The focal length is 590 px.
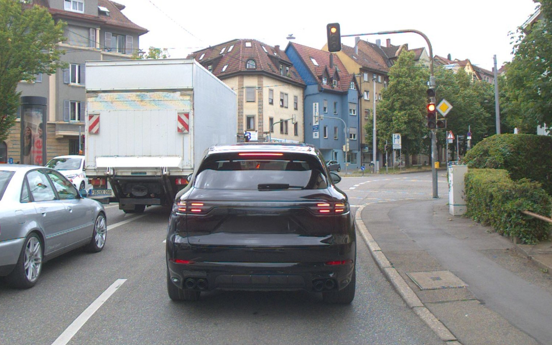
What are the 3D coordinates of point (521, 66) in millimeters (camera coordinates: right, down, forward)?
(6809, -2798, 16594)

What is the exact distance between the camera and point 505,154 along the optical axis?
15.8 metres

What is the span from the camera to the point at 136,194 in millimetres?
13206

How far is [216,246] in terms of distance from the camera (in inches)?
223

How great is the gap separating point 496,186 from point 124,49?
170ft

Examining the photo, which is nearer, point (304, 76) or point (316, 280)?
point (316, 280)

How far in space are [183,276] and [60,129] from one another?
162 feet

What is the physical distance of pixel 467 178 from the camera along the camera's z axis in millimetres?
12786

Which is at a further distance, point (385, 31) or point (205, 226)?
point (385, 31)

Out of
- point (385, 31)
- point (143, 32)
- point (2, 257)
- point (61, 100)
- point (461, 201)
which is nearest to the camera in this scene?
point (2, 257)

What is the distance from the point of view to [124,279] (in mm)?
7298

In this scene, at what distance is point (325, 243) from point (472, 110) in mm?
68454

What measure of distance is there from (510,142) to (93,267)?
473 inches

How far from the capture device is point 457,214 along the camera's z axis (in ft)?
43.0

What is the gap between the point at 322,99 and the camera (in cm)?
7867

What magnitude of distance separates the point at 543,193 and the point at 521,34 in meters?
9.18

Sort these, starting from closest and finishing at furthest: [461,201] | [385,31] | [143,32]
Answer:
[461,201], [385,31], [143,32]

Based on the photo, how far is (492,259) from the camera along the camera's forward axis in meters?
8.03

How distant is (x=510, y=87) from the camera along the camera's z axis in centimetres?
1760

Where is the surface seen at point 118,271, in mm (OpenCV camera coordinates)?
(-2076, 1246, 7754)

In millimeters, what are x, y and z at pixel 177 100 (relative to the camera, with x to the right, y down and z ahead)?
(-2195, -1534, 13082)

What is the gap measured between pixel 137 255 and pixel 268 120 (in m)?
62.1

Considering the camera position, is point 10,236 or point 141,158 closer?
point 10,236
